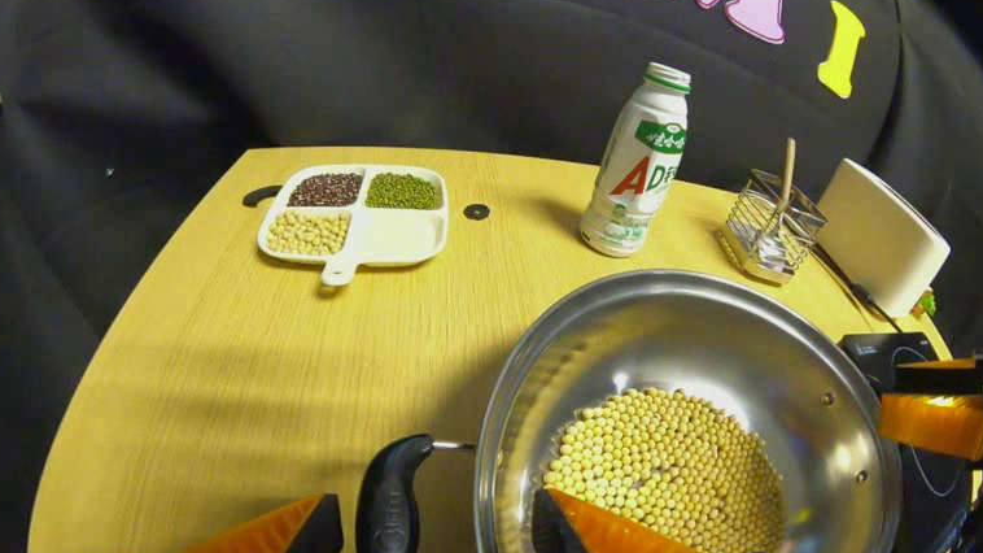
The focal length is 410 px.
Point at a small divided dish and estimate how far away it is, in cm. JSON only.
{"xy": [398, 236], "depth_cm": 33.8}
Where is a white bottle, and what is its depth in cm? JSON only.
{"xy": [651, 126], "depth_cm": 26.4}
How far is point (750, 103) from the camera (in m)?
0.48
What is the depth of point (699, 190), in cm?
51.2
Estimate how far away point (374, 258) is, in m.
0.31
